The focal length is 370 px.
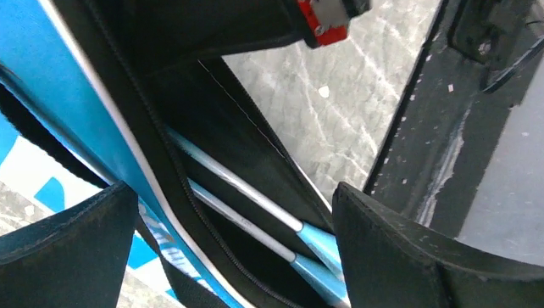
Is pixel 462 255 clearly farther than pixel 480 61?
No

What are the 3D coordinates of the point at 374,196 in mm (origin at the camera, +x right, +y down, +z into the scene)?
(94, 39, 347)

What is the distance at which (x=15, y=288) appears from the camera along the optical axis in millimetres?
69

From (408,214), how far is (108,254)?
312 mm

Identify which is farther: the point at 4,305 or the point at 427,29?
the point at 427,29

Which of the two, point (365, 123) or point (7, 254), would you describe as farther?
point (365, 123)

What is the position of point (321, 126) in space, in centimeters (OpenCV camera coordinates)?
(4.2, -2.3, 31.6)

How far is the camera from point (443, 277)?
0.219 ft

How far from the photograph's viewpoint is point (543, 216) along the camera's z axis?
0.42 metres

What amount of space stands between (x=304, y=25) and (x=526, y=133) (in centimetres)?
39.4

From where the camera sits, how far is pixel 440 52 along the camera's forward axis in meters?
0.34

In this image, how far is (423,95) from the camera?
13.49 inches

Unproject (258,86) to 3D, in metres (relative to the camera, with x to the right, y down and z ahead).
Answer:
(-0.011, -0.054, 0.291)

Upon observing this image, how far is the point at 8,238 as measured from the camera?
0.08 meters

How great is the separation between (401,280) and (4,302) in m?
0.08

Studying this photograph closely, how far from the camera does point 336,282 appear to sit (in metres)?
0.22

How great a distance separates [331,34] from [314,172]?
239 mm

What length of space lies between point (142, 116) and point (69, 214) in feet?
0.12

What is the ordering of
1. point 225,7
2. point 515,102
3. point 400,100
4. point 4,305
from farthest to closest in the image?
1. point 515,102
2. point 400,100
3. point 225,7
4. point 4,305

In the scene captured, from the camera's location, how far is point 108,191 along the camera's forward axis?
12.3cm

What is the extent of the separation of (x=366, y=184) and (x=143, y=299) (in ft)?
0.71

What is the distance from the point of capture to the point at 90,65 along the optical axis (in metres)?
0.11

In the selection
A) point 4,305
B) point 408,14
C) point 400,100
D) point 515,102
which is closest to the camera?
point 4,305
